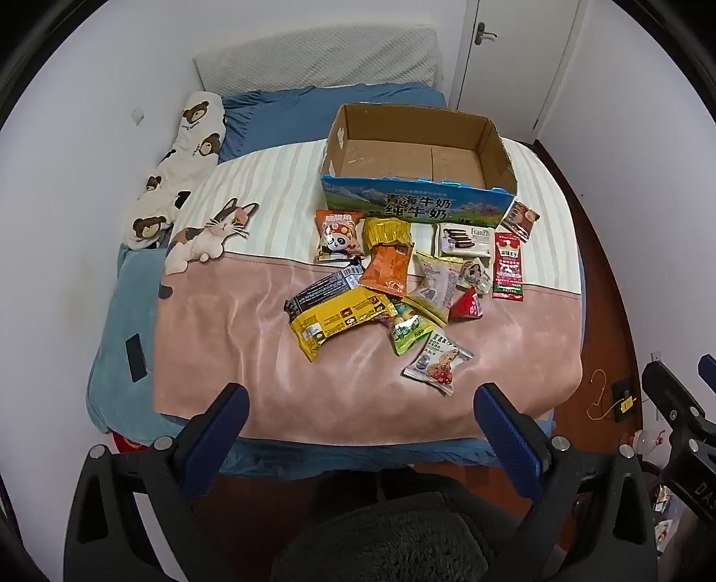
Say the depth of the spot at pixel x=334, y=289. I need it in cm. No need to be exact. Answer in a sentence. By my estimate, the spot at pixel x=334, y=289 is 39 cm from the camera.
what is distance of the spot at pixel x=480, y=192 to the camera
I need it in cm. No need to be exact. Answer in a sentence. The distance from the camera to the spot at pixel x=480, y=192 is 35 cm.
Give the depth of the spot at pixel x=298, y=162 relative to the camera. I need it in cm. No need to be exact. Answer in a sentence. From where the picture was taken, the spot at pixel x=298, y=162 is about 49 cm away.
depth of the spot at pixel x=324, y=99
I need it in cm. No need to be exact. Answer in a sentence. The photo places the spot at pixel x=324, y=99 at a depth of 122 cm.
